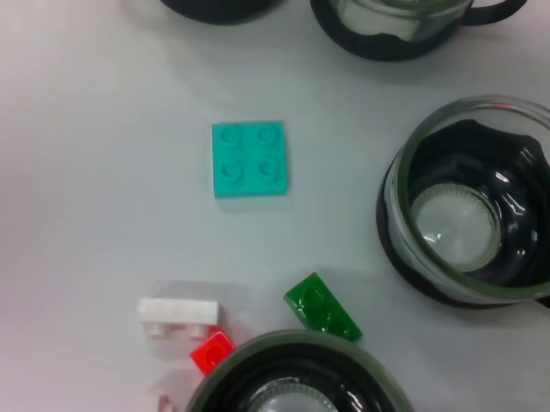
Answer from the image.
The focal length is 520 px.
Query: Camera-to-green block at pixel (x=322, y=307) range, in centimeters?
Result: ~21.0 cm
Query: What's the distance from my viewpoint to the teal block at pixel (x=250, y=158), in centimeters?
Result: ~22.8 cm
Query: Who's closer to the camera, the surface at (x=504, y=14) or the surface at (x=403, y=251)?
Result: the surface at (x=403, y=251)
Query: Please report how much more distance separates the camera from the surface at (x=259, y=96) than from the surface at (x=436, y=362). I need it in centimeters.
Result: ~3.2 cm
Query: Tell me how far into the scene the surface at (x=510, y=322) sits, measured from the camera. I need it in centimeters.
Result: ~21.9 cm
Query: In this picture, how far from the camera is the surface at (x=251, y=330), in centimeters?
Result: ~21.4 cm
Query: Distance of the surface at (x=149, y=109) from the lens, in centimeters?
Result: ~24.1 cm
